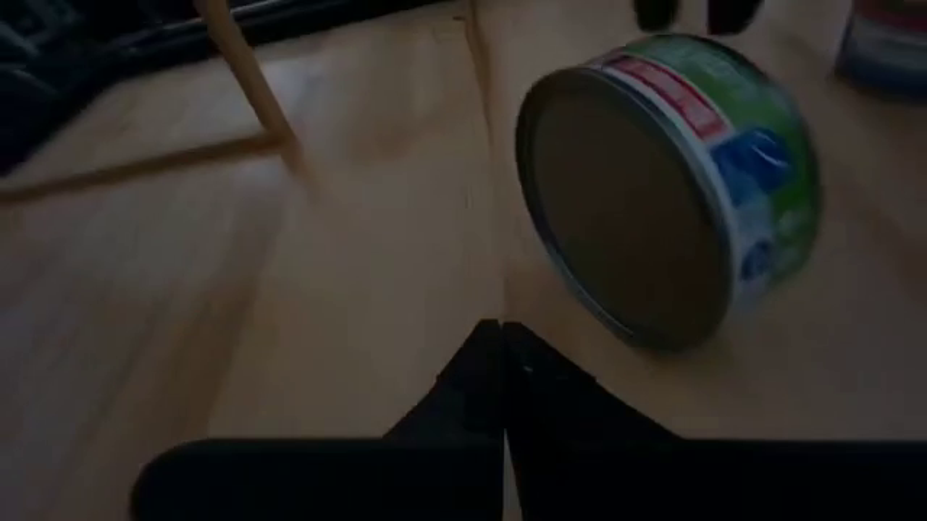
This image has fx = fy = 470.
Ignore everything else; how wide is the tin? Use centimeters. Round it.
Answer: About 8 centimeters, judging by the image.
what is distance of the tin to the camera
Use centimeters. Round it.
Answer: 11 centimeters or so.
